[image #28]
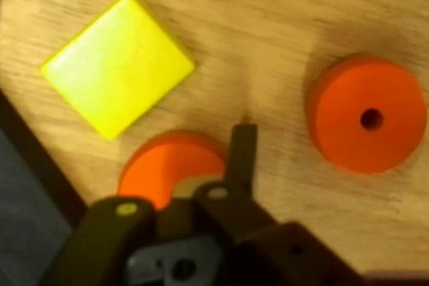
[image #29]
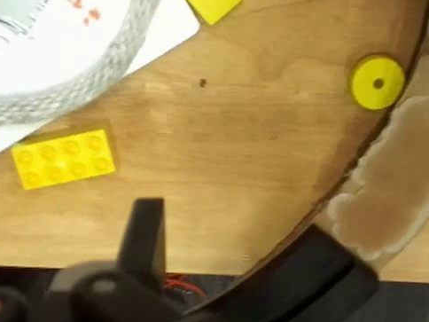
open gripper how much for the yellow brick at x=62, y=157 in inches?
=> 1.3 in.
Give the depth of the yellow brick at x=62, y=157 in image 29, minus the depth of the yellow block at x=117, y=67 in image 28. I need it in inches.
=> 11.6 in.
